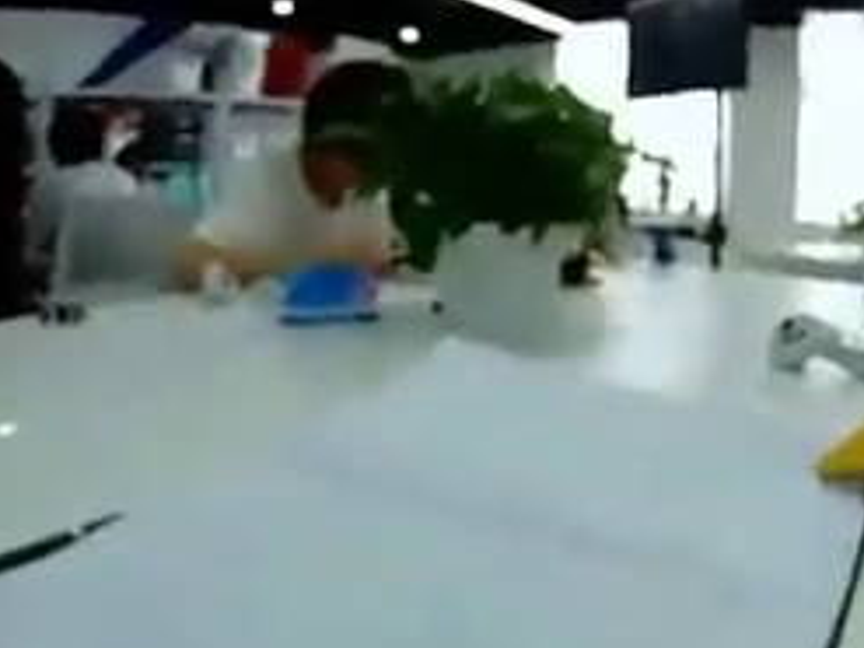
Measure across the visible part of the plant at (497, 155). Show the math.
Physical size ≈ 25.0 cm
Edge pixels: (384, 181), (609, 131)
Apparent size = √((609 - 384)² + (181 - 131)²) = 230 px
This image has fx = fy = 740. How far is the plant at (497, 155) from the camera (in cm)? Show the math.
Distance = focal length · physical size / apparent size = 740 · 25.0 / 230 = 80.4 cm
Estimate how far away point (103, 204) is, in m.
2.107
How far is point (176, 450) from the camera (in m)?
0.434
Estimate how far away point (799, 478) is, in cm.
39.1
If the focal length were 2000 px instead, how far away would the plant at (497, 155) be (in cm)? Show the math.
Distance = focal length · physical size / apparent size = 2000 · 25.0 / 230 = 217.4 cm
